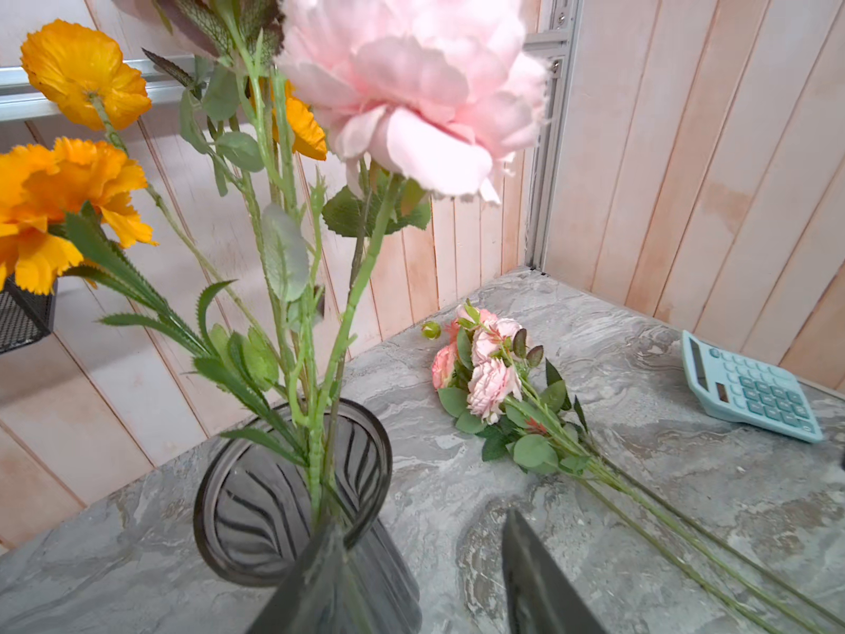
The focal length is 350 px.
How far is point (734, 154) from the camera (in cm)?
50.3
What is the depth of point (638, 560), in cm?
32.8
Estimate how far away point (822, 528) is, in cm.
33.7
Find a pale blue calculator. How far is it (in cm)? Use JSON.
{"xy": [745, 390], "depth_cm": 44.0}
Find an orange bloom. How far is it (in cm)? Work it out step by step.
Pixel: (73, 64)
Edges: (57, 105), (116, 42)
Apparent size = sqrt((116 - 57)^2 + (105 - 42)^2) = 86 px
Actual size ≈ 5.3 cm
Depth = focal length * actual size / apparent size = 350 * 5.3 / 86 = 21.6 cm
